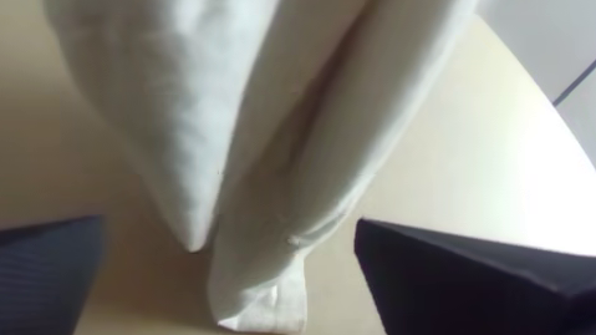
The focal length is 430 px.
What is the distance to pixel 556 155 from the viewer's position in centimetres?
56.8

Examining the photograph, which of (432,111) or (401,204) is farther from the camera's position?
(432,111)

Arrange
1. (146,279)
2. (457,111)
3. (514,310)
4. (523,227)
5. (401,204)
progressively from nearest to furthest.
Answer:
(514,310) < (146,279) < (401,204) < (523,227) < (457,111)

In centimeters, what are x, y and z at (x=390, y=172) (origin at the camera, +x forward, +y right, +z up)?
(41.9, 9.1, -0.6)

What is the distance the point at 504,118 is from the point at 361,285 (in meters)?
0.354

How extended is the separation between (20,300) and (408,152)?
0.417m

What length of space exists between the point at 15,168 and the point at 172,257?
5.45 inches

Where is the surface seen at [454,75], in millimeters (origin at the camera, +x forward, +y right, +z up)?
(553, 218, 120)

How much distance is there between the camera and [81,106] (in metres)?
0.322

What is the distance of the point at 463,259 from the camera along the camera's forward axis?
7.1 cm

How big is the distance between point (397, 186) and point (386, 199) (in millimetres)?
23

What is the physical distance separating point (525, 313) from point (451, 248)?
2.2cm

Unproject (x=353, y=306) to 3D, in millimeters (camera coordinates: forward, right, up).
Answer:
(334, 48, -113)

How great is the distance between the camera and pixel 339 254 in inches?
13.85

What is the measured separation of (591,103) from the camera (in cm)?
119.3

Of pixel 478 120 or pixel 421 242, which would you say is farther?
pixel 478 120

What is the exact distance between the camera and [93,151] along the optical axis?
30.9 centimetres

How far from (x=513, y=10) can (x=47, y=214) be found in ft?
6.231

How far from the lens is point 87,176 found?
0.976 ft

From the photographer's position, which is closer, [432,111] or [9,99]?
[9,99]

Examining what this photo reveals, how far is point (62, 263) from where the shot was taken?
7.9 centimetres

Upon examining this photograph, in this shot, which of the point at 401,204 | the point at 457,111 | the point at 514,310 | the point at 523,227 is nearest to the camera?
the point at 514,310

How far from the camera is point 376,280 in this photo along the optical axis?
0.338 ft
